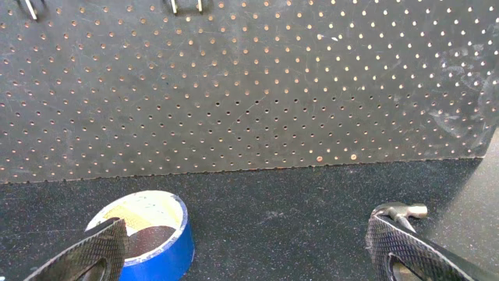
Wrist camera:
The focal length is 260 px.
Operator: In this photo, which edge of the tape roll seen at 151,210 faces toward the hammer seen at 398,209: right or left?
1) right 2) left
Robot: 1)
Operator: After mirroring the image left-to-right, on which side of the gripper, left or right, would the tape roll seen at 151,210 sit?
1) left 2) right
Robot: 2)
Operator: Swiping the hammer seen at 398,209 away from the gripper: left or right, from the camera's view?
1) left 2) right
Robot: 2)
